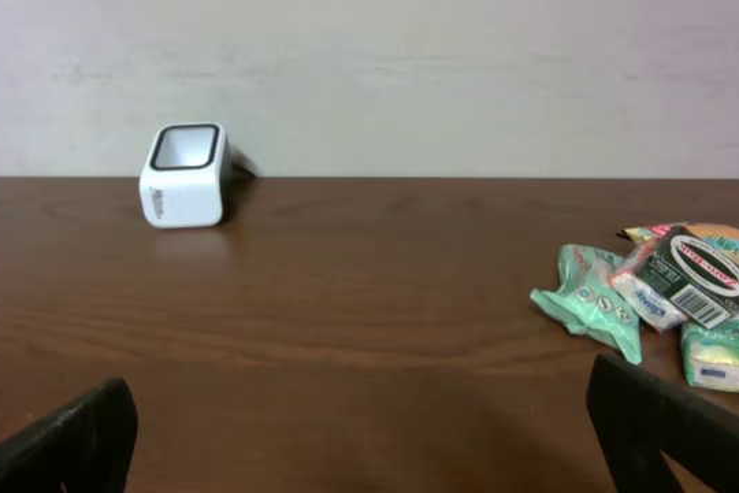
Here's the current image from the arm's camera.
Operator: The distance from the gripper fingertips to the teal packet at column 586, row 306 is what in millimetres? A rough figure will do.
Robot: Distance is 297 millimetres.
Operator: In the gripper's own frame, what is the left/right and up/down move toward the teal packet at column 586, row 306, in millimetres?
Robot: Move 177 millimetres to the right and 109 millimetres down.
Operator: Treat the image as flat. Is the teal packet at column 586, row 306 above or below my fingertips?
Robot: In the image, the teal packet at column 586, row 306 is above the fingertips.
